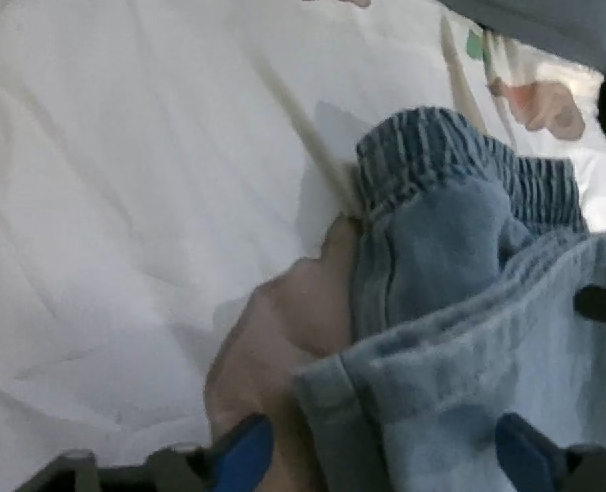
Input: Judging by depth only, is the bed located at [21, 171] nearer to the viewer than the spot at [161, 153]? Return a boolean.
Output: True
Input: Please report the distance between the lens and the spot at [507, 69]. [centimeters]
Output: 47.0 cm.
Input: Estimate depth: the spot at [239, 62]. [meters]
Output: 0.216 m.
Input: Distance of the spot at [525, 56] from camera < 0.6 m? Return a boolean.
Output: True
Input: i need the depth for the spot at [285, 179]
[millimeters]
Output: 206 mm.
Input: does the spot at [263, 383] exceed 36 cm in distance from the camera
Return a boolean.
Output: False
